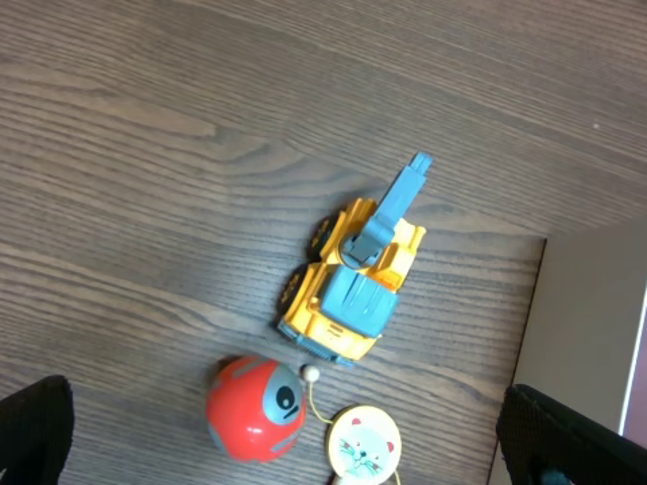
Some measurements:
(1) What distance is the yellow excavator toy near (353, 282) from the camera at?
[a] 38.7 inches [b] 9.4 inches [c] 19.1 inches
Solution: [b]
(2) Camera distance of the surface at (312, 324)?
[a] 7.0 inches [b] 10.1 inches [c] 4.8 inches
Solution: [b]
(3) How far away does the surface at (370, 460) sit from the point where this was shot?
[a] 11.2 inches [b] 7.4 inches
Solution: [a]
